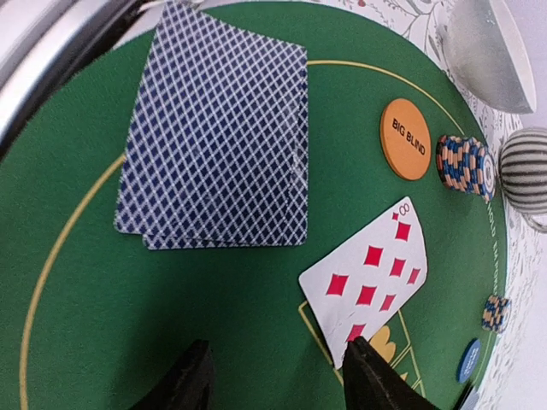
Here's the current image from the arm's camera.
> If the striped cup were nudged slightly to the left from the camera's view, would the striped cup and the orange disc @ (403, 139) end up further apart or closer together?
Closer together
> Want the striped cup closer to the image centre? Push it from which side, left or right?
Right
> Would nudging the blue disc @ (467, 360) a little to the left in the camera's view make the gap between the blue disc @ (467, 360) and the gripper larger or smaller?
Smaller
